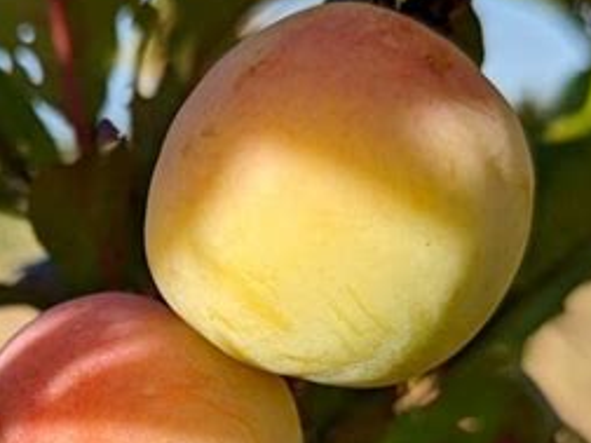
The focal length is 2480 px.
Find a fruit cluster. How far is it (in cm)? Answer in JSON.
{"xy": [261, 289], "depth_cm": 24.1}
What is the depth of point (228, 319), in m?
0.25
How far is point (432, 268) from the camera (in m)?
0.24
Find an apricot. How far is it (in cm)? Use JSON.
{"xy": [338, 200], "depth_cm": 23.5}
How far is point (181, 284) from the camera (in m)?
0.25
